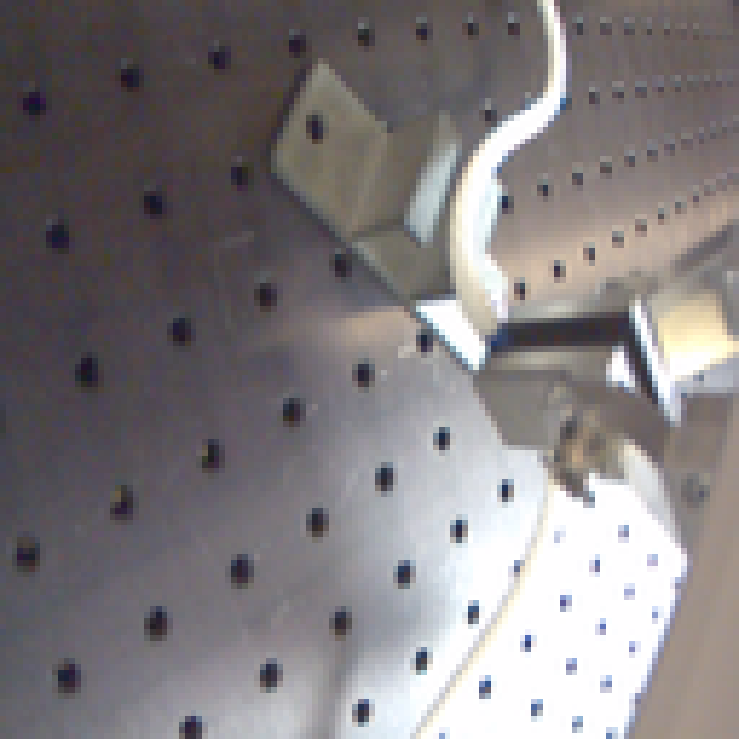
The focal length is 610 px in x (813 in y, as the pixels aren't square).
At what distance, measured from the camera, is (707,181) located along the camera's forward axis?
328 mm

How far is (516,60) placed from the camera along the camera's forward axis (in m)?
0.218

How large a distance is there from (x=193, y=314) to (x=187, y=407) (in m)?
0.017

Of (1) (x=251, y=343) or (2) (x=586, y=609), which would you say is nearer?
(1) (x=251, y=343)

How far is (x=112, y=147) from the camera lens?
0.433 ft

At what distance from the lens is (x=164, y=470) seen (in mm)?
141

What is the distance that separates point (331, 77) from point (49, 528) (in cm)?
11.6

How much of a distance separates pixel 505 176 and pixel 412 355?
0.066m

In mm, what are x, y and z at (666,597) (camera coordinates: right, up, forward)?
(160, -92, 299)

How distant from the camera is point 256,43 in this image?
15.4 centimetres

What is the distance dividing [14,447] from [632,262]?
25.7cm

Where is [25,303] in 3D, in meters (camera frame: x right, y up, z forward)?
(-0.078, 0.012, 0.121)

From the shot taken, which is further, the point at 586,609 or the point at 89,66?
the point at 586,609

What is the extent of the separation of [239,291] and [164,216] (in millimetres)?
24

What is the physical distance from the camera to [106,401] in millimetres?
133

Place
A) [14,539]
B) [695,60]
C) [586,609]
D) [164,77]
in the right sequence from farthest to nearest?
[695,60] → [586,609] → [164,77] → [14,539]

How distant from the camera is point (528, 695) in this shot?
0.225 m

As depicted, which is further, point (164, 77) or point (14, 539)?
point (164, 77)

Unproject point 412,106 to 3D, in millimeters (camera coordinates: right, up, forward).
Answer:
(12, 64, 187)

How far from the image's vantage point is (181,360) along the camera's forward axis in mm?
144

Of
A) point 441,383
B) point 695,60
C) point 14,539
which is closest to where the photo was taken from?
point 14,539

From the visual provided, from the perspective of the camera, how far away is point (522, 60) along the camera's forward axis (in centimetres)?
22.0

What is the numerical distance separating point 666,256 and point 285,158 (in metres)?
0.222
